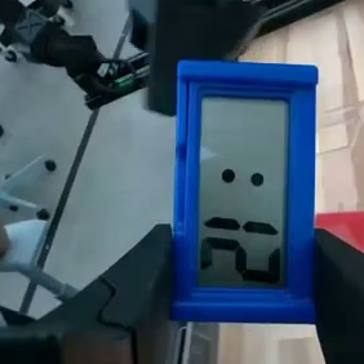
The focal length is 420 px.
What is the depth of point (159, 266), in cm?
8.1
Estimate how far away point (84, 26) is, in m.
3.78
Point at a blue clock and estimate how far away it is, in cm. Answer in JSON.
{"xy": [247, 191], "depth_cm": 9.9}
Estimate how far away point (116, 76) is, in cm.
69.1
